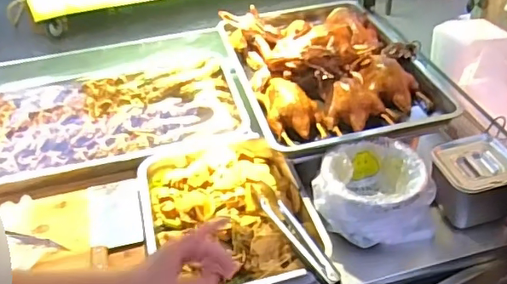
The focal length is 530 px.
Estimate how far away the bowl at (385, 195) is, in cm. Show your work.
Opposite edges: (312, 193), (436, 193)
Physical size ≈ 22.8 cm
Size in pixels = 436 − 312 = 124 px
Depth = focal length × physical size ÷ size in pixels = 530 × 22.8 ÷ 124 = 97.5 cm
